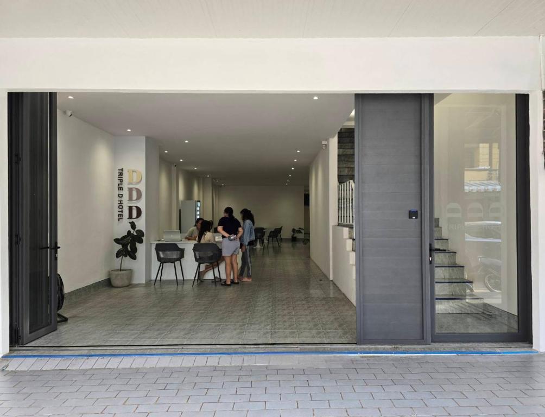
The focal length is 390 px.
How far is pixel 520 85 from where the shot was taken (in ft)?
13.2

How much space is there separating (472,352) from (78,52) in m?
5.06

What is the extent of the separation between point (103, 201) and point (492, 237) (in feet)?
22.3

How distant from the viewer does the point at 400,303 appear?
13.7ft

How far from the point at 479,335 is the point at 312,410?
2.33 meters

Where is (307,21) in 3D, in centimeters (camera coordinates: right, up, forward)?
(33, 174, 364)

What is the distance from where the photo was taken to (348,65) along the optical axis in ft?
13.2

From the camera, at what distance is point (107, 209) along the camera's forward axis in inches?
313

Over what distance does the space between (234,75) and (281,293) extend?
4.31 metres

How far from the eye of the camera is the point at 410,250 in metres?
4.21

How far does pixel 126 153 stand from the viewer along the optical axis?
27.4 feet

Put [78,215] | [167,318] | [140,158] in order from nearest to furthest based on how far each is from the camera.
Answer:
[167,318] → [78,215] → [140,158]

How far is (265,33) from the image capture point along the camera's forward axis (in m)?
3.88

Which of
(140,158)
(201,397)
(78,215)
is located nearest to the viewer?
(201,397)

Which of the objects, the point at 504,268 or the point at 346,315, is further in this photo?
the point at 346,315

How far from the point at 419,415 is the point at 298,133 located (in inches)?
246

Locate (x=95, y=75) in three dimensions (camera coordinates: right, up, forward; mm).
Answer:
(-1804, 1361, 3982)

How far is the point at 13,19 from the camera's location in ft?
11.7

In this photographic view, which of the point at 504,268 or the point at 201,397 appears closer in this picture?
the point at 201,397

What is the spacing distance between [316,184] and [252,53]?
7521 millimetres

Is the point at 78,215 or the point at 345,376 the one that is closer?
the point at 345,376

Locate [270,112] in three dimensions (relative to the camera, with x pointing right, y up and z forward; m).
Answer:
(-0.03, 1.61, 6.54)

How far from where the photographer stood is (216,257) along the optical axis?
26.5 ft
